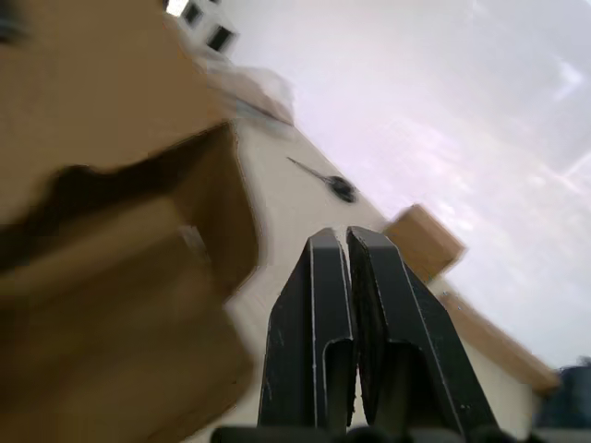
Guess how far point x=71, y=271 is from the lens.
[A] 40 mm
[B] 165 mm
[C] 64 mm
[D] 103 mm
D
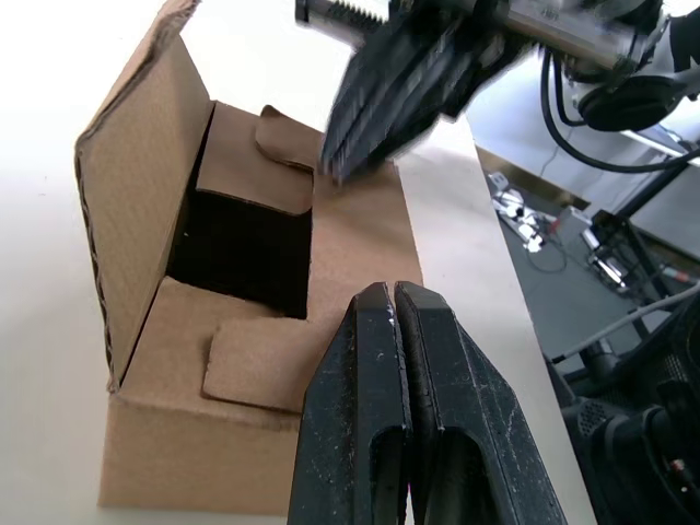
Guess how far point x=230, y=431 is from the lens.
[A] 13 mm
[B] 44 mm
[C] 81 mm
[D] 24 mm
C
